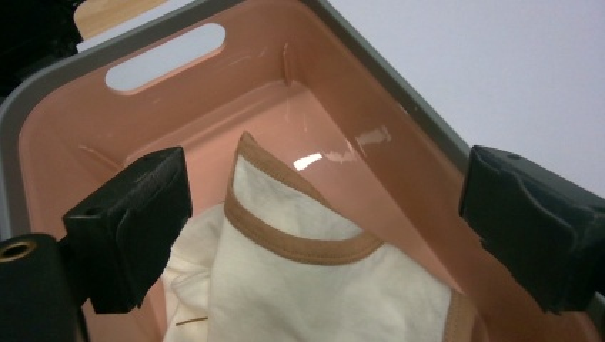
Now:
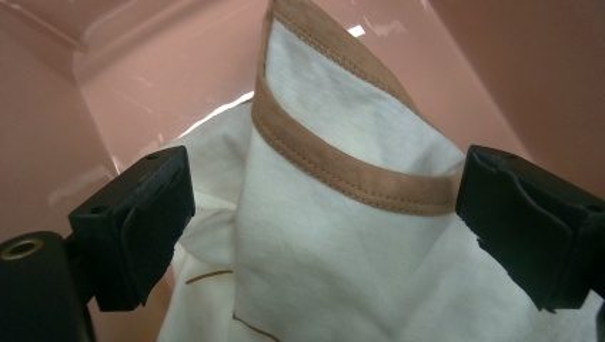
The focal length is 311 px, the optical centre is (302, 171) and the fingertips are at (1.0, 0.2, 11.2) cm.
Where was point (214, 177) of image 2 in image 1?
[201, 251]
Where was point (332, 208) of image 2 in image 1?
[269, 262]
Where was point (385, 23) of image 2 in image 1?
[327, 153]
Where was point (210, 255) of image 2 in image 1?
[193, 300]
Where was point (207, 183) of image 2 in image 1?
[196, 256]
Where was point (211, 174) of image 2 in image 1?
[199, 249]
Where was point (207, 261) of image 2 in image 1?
[191, 306]
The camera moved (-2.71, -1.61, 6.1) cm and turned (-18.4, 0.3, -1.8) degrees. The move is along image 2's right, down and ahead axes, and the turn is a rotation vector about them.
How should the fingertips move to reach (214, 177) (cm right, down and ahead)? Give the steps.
Match in image 1: (201, 251)
Lens distortion: small
Corrected for the turn = (201, 251) rotated by (18.4, -0.3, 1.8) degrees = (201, 146)
Disparity in y = 146 − 177 = -31 px
Pixels from centre = 146 − 171 = -25 px
Depth = (focal length × move down − pixels from centre × move ahead) / disparity = (311 × (-1.61) − (-25) × 6.1) / (-31) = (-500.71 − (-152.5)) / (-31) = -348.21 / (-31) = 11.2 cm
Right of the camera = (x − centre x) × depth / focal length = (214 − 302) × 11.2 / 311 = -3.2 cm
Down from the camera = (y − centre y) × depth / focal length = (177 − 171) × 11.2 / 311 = 0.2 cm
From the fingertips = (right, down, depth) − fingertips = (-3.2, 0.2, 11.2) − (1.0, 0.2, 11.2) = (-4.2, 0.0, 0.0) cm
Is that point where the fingertips would close? maybe
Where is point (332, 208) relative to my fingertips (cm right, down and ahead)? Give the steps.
Match in image 1: (269, 262)
Lens distortion: small
Corrected for the turn = (269, 262) rotated by (18.4, -0.3, 1.8) degrees = (267, 159)
Disparity in x = 267 − 332 = -65 px
Pixels from centre = 267 − 302 = -35 px
Depth = (focal length × move right − pixels from centre × move ahead) / disparity = (311 × (-2.71) − (-35) × 6.1) / (-65) = (-842.81 − (-213.5)) / (-65) = -629.31 / (-65) = 9.7 cm
Right of the camera = (x − centre x) × depth / focal length = (332 − 302) × 9.7 / 311 = 0.9 cm
Down from the camera = (y − centre y) × depth / focal length = (208 − 171) × 9.7 / 311 = 1.2 cm
From the fingertips = (right, down, depth) − fingertips = (0.9, 1.2, 9.7) − (1.0, 0.2, 11.2) = (-0.1, 1.0, -1.5) cm
Is that point where the fingertips would close? yes
